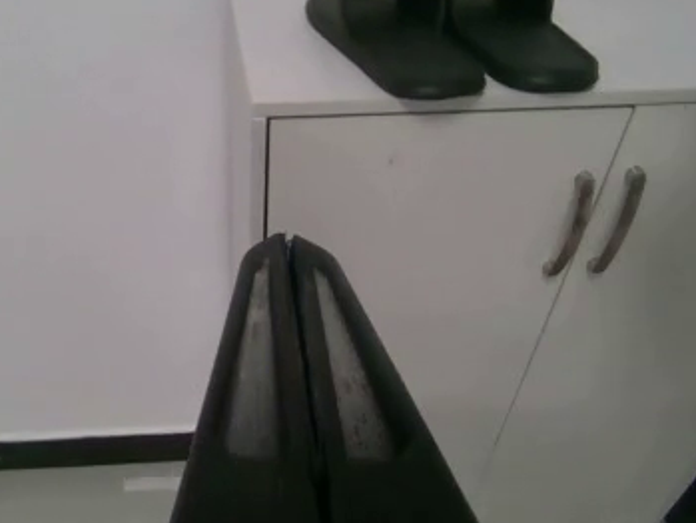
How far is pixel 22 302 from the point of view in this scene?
0.852m

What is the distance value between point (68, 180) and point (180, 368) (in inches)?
14.39

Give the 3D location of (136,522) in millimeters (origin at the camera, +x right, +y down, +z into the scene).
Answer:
(-351, 434, 1018)

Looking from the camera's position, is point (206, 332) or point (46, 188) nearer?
point (46, 188)

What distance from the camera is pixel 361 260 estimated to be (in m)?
0.536

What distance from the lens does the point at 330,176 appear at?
47.7cm

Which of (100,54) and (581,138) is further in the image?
(100,54)

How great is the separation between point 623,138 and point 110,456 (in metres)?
0.923

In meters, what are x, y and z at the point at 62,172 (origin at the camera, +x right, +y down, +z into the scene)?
(-0.352, -0.111, 0.756)

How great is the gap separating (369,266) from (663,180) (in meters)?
0.240

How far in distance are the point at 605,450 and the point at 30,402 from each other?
82.4 centimetres

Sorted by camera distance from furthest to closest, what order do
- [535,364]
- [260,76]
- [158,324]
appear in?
[158,324] → [535,364] → [260,76]

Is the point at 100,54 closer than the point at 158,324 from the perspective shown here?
Yes

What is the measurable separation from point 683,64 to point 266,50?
12.70 inches

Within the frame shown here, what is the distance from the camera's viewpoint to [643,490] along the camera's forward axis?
35.02 inches

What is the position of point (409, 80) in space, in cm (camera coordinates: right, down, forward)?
(3.8, -11.9, 44.7)

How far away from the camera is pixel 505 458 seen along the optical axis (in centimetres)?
78.1

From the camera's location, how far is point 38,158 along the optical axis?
73.6cm

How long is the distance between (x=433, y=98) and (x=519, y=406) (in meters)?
0.392

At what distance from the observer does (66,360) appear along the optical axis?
36.71 inches

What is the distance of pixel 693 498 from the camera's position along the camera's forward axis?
1.136 meters

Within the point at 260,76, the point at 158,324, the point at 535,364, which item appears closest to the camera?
the point at 260,76

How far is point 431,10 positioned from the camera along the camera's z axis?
53.3 cm
